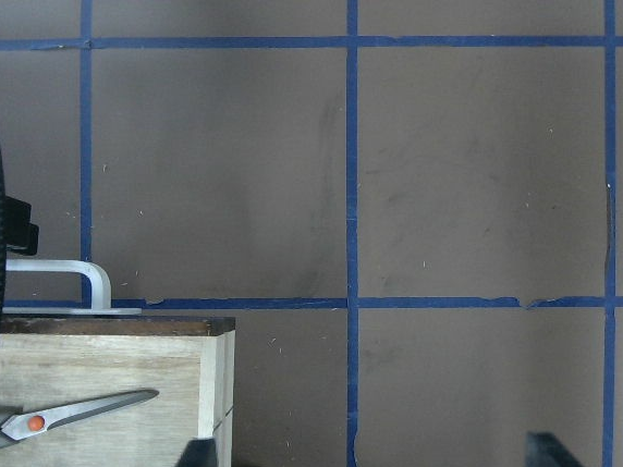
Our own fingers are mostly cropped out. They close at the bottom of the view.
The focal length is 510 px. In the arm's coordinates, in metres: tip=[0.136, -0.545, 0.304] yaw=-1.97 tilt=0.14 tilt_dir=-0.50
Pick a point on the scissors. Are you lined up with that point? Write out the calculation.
Scissors: at (4, 427)
Spot straight below the gripper: (342, 338)
Offset right in the picture: about -0.233 m
Offset up in the picture: about -0.043 m
Picture right, in the arm's axes = (cos(yaw), sin(yaw)) = (cos(-1.97), sin(-1.97)) = (-0.389, -0.921)
Picture up, in the arm's axes = (-sin(yaw), cos(yaw)) = (0.921, -0.389)
Move = offset right * picture right + offset up * picture up = -0.233 * (-0.389, -0.921) + (-0.043) * (0.921, -0.389) = (0.051, 0.231) m
Goal = tip + move = (0.136, -0.545) + (0.051, 0.231) = (0.187, -0.314) m
Distance to move = sqrt(0.051^2 + 0.231^2) = 0.237 m
Lined up (within 0.02 m)? 0.237 >= 0.02, so no
